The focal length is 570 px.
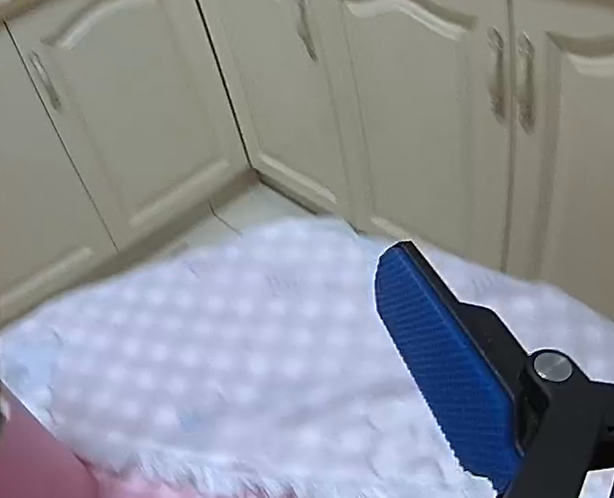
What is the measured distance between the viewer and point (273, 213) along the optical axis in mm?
1523

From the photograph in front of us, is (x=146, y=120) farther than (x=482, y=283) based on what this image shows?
Yes

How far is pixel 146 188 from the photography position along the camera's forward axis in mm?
1370

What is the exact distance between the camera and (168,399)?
0.36m

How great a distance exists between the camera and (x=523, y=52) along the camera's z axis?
674 millimetres

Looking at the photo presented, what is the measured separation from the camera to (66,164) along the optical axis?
118.5cm

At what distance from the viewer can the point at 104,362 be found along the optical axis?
1.271 feet

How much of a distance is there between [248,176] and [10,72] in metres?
0.74

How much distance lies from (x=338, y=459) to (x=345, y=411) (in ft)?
0.10

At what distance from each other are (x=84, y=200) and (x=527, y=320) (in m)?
1.14

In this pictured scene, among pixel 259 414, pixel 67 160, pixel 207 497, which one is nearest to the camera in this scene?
pixel 207 497

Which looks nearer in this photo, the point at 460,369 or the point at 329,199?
the point at 460,369

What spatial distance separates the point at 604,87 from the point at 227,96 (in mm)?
1003

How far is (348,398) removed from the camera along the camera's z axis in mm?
340

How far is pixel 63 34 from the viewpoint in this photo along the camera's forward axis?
1.03 meters

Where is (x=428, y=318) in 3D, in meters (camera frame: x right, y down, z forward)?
(0.023, 0.014, 0.105)

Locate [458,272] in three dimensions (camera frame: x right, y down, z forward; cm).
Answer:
(10.5, 2.1, 38.7)

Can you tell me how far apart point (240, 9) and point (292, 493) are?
3.358 ft

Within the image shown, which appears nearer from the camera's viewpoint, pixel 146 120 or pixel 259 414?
pixel 259 414

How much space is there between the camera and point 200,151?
1.43m

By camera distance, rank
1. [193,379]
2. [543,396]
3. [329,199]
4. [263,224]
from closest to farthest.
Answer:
[543,396], [193,379], [329,199], [263,224]

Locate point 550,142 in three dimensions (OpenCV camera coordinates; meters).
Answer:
(0.346, -0.122, 0.737)

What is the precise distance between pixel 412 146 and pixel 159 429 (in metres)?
0.75
